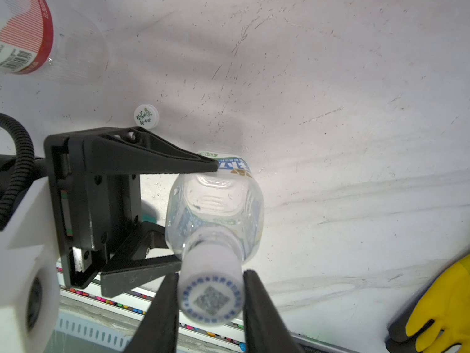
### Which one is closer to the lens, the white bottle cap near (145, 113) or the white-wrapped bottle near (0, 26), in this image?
The white-wrapped bottle

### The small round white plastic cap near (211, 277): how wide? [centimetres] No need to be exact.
Approximately 3 centimetres

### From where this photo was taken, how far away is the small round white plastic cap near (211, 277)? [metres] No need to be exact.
Approximately 0.08 metres

